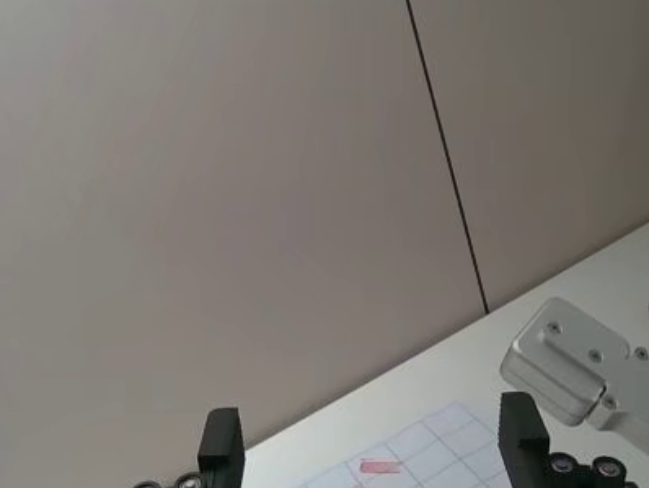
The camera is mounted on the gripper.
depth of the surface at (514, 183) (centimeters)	72.5
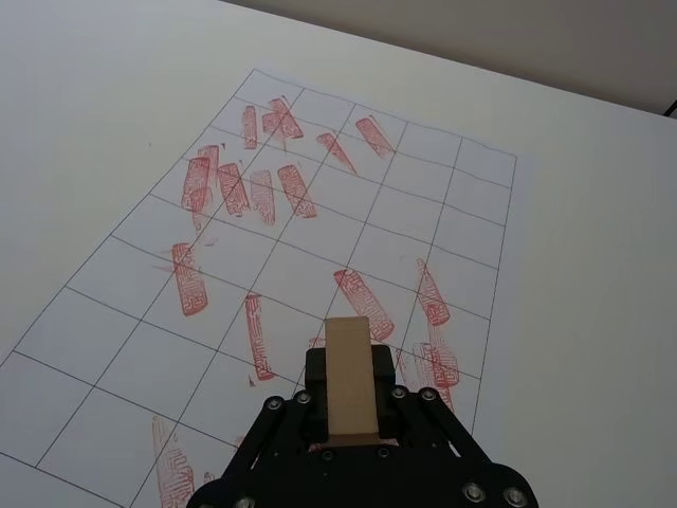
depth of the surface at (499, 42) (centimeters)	33.3
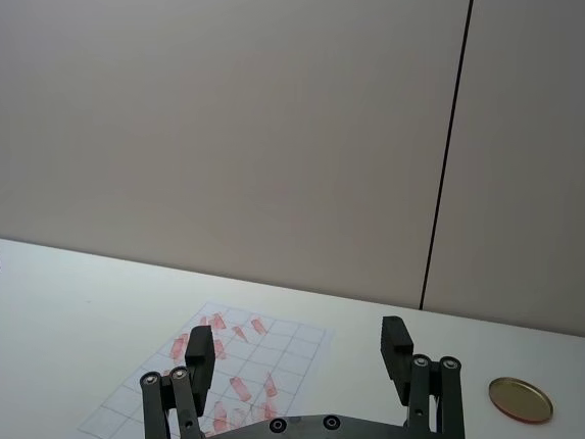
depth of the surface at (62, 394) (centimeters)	46.5
